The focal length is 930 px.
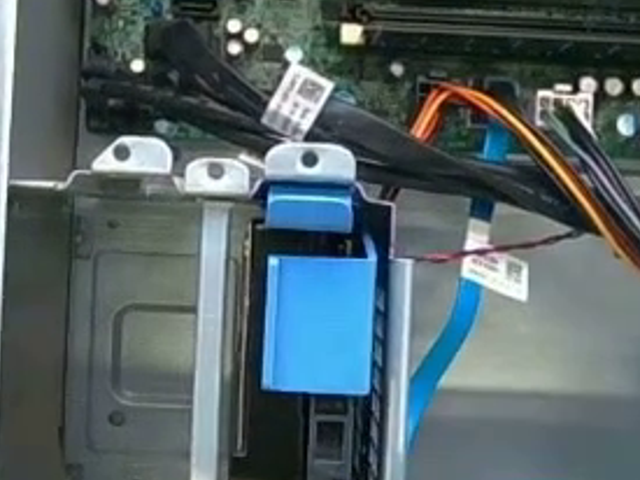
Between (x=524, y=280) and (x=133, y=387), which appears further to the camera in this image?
(x=133, y=387)

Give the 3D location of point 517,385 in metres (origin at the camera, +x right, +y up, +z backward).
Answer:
(0.072, -0.053, -0.341)

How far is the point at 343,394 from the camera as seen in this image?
7.15 inches

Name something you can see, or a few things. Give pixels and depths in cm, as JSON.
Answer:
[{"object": "disk", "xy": [326, 439], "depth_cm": 18.4}]

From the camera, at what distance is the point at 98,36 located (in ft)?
1.02

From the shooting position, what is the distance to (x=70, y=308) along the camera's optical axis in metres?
0.33

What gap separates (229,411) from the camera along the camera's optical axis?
183mm

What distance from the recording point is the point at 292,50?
313mm

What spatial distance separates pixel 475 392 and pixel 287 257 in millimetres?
181

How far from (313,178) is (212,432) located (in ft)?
0.17

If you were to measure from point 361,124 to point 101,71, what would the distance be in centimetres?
8.9

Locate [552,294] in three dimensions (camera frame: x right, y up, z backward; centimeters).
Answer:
(8.5, -2.0, -34.1)

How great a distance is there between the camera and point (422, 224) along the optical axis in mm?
276

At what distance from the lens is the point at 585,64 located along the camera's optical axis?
31.3 centimetres

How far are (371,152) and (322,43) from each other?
0.08m

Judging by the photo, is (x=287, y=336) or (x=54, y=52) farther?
(x=54, y=52)

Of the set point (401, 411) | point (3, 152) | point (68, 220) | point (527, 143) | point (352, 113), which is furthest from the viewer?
point (68, 220)

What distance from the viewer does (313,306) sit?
0.583ft
